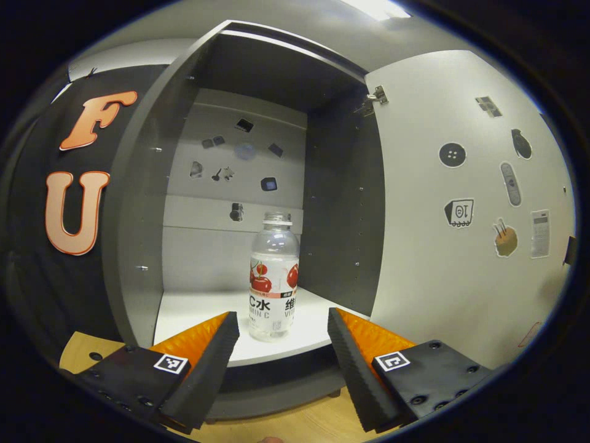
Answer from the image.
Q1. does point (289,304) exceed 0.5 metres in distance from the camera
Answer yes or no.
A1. no

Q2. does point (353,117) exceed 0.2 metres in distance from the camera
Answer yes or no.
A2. yes

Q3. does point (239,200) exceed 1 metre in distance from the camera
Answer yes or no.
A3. no

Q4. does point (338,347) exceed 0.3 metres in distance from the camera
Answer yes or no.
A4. no

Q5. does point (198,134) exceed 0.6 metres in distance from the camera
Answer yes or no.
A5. no

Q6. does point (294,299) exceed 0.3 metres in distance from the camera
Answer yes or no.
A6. no

